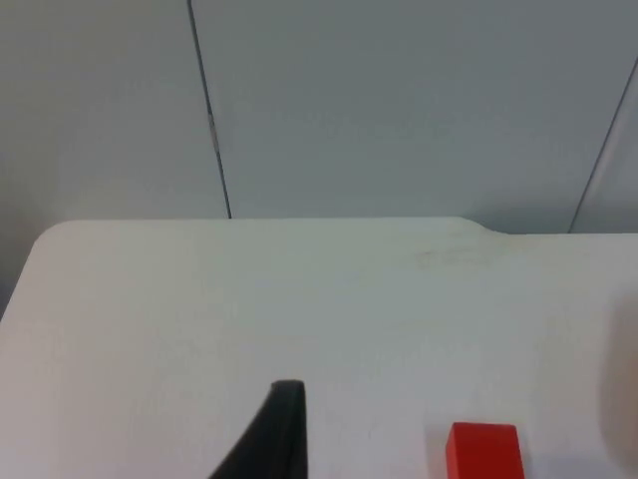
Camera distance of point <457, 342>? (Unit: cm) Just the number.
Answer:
59.9
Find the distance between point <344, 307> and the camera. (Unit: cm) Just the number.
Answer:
62.9
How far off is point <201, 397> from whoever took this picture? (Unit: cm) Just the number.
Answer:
55.9
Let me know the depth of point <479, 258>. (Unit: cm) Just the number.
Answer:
67.5
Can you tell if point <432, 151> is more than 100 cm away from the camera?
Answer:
Nope.
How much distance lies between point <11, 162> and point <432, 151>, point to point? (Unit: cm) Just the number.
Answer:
44.3
